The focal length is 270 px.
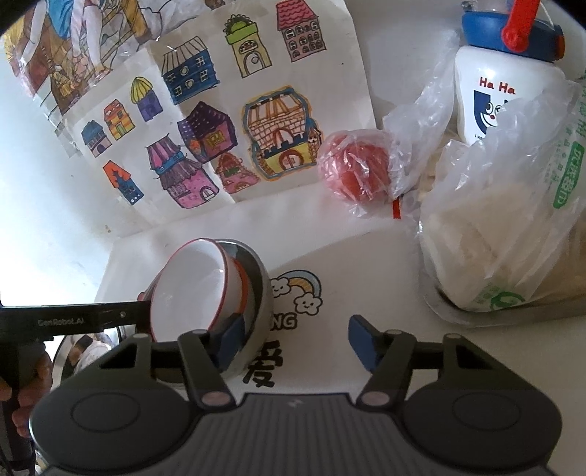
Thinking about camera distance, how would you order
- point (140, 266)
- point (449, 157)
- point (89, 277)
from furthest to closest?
point (89, 277)
point (140, 266)
point (449, 157)

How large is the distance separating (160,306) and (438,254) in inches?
7.73

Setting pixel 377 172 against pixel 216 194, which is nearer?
pixel 377 172

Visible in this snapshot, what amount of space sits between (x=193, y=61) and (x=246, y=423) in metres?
0.289

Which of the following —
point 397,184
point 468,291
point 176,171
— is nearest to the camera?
point 468,291

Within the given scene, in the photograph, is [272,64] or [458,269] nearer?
[458,269]

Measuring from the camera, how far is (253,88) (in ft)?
0.752

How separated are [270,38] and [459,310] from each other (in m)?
0.269

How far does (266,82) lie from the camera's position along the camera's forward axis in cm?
22.5

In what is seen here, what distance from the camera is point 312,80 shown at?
22.2 cm

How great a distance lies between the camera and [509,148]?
0.362 ft

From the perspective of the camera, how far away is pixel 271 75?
0.719 ft

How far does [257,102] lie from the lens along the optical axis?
0.242m

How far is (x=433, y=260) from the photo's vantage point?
0.157 meters

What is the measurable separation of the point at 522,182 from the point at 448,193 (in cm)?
5.3

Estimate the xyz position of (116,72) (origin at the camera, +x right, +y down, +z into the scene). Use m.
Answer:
(-0.197, -0.200, 0.197)

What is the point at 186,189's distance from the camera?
0.333 metres

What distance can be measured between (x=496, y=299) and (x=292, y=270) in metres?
0.168

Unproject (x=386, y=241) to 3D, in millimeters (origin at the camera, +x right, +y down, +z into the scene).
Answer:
(77, -12, 224)

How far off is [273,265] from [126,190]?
264mm

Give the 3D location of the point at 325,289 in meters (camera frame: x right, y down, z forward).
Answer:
(0.023, 0.028, 0.217)

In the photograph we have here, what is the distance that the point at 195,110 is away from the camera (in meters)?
0.244

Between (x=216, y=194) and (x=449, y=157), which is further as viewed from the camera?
(x=216, y=194)
